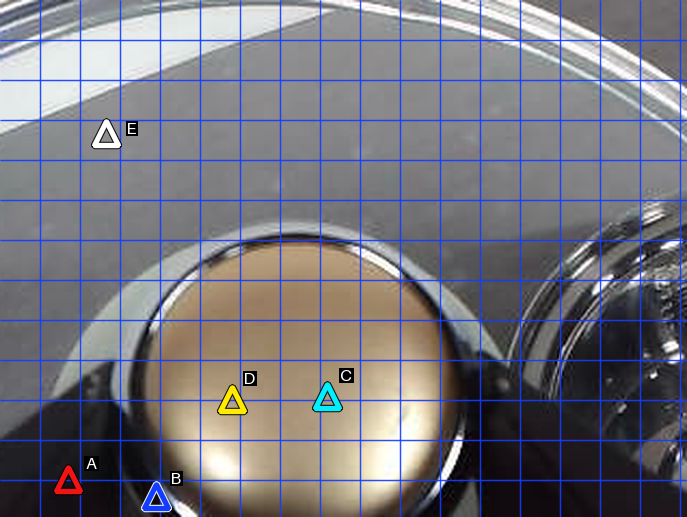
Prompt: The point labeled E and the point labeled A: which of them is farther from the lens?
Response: The point labeled E.

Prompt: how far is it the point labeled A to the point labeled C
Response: About 0.028 m.

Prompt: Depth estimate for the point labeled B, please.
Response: About 0.107 m.

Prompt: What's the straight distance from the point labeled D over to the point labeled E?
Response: About 0.745 m.

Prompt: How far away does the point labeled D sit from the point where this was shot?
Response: About 0.109 m.

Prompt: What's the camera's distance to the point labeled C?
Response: About 0.109 m.

